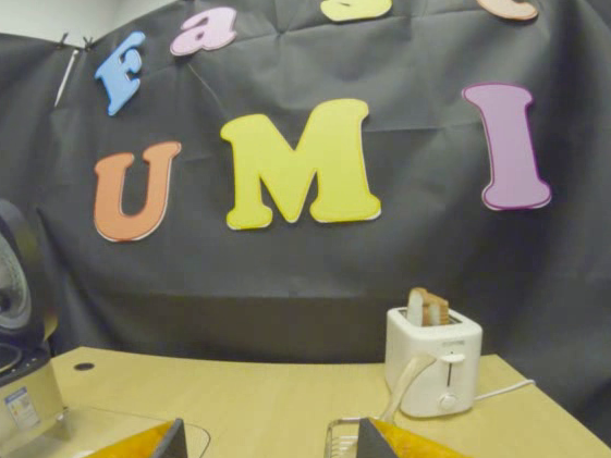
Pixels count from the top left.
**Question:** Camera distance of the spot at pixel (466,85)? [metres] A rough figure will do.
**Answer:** 0.69

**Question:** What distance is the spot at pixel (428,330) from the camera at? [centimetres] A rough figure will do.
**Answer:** 50

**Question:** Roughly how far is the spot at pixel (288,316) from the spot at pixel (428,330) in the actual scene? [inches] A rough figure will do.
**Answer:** 14

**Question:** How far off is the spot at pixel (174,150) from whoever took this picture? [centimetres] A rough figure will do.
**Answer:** 92

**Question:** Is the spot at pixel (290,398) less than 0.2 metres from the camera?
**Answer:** nope

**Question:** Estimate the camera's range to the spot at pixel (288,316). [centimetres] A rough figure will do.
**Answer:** 76

